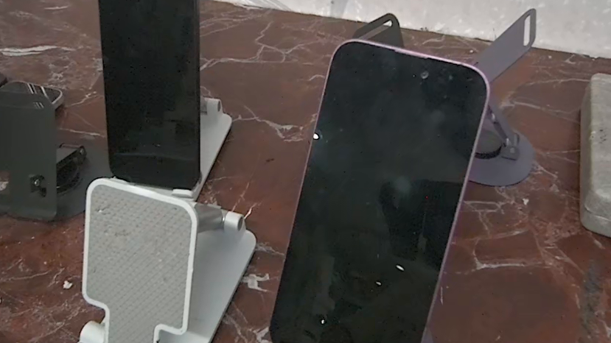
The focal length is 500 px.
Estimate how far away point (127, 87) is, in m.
0.353
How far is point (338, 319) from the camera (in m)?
0.229
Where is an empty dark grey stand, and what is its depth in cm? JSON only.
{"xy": [15, 157], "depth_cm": 34.7}
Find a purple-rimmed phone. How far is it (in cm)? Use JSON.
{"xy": [376, 217], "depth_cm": 22.2}
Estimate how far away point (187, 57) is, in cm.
33.8
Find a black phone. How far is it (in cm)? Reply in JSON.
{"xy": [148, 81], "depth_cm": 34.9}
